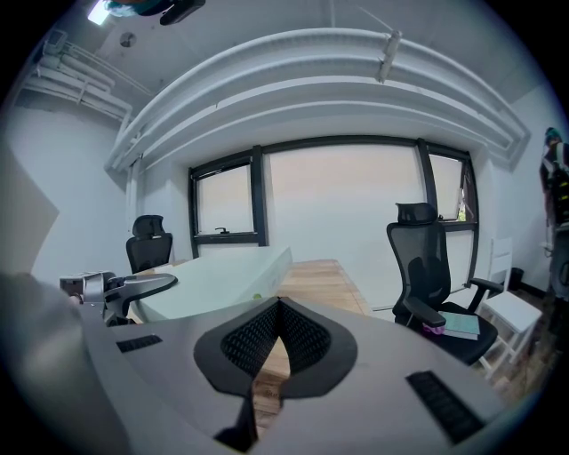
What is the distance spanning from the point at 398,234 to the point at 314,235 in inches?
26.67

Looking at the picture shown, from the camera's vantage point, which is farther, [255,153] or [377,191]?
[255,153]

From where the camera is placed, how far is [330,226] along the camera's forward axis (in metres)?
1.172

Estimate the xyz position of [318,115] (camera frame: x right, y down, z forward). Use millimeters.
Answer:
(261, -877, 832)

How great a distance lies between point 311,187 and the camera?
1190 mm

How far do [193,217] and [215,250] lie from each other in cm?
48.2

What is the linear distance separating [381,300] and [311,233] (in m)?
1.023

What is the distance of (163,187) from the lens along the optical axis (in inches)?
47.10

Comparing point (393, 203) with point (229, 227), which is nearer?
point (393, 203)

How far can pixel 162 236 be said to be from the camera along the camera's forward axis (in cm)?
97.1

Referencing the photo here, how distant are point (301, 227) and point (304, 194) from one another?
313 millimetres

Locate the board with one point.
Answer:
[213,283]

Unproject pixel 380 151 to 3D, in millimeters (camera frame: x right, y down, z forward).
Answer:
(920, -752, 1030)

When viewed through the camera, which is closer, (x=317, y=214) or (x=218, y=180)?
(x=317, y=214)

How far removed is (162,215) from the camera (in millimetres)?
1211

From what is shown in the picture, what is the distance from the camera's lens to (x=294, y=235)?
4.074 ft

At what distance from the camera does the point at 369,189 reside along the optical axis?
108.2 cm

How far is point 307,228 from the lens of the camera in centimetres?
121.6
